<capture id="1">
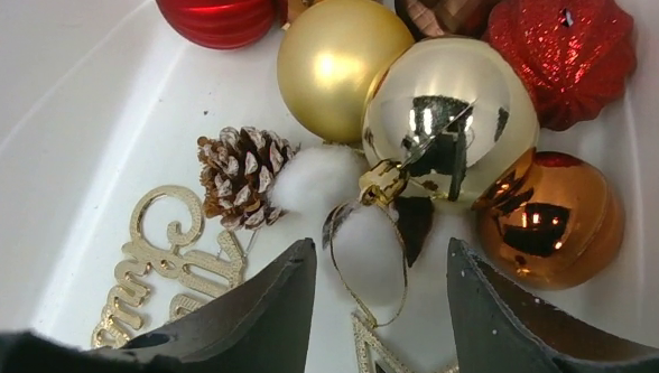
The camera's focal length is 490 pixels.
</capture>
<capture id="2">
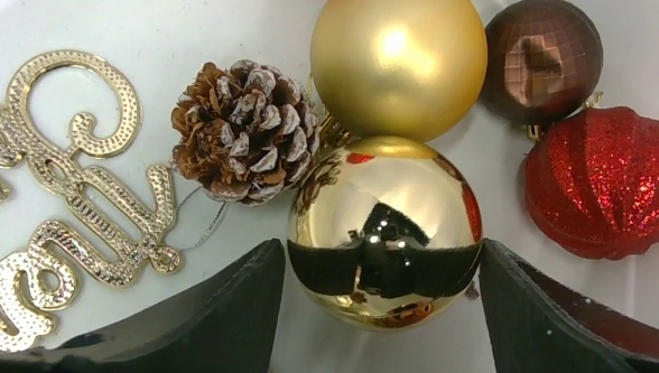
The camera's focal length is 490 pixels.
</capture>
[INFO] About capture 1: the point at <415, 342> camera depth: 18.0 centimeters
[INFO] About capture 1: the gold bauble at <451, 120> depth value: 13.7 centimeters
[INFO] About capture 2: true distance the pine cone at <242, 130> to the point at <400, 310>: 6.3 centimeters
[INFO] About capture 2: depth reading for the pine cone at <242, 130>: 13.3 centimeters
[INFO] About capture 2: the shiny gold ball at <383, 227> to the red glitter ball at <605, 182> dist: 7.9 centimeters
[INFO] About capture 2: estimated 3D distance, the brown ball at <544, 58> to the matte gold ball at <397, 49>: 5.9 centimeters
